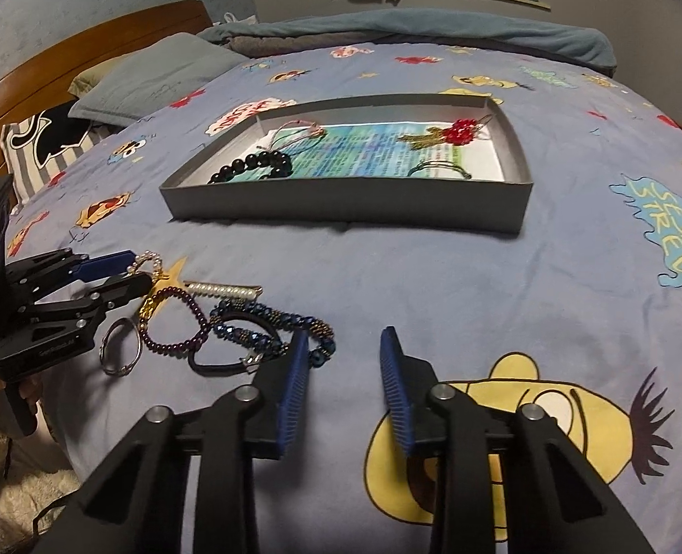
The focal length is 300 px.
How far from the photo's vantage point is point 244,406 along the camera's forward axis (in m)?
0.07

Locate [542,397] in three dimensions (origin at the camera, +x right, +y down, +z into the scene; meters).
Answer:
(0.086, 0.053, 0.099)

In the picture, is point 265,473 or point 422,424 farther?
point 265,473

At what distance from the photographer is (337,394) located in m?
0.12

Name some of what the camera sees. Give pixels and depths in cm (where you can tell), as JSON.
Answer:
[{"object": "tray", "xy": [346, 209], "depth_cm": 18.4}, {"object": "wooden headboard", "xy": [80, 50]}, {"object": "blue beaded bracelet", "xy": [276, 322]}]

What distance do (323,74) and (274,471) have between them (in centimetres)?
72.7

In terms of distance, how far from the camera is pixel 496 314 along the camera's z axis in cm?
12.5

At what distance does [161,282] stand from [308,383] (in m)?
0.14

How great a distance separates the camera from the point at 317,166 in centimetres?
25.8

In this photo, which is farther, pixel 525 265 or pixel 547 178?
pixel 547 178

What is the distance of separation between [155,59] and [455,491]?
4.313 ft

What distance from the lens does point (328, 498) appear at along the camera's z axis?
0.10 m

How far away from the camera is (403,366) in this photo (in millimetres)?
95

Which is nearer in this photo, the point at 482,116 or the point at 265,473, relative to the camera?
the point at 265,473

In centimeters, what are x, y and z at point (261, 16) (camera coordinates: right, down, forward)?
(-65.6, -210.6, 165.9)

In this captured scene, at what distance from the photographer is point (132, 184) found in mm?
353

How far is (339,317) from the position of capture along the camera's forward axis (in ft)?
0.47

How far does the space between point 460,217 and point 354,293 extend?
76 millimetres
